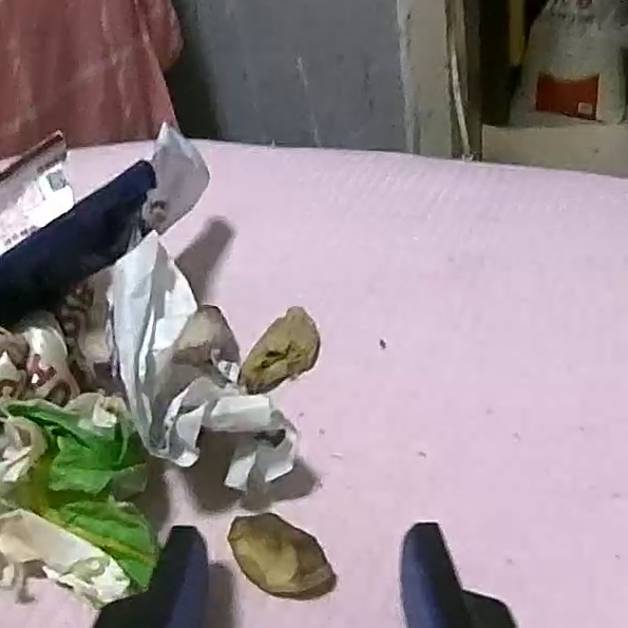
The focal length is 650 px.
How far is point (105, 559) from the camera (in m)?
0.119
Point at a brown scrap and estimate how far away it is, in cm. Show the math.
Position in the image: (277, 555)
Edge pixels: (263, 589), (297, 528)
Size in the image = √((297 − 263)² + (589 − 528)²) = 70 px
Real size ≈ 1.4 cm
Depth = focal length × real size / size in the image = 650 × 1.4 / 70 = 13.0 cm
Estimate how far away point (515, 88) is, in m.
1.333
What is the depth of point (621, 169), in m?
1.137
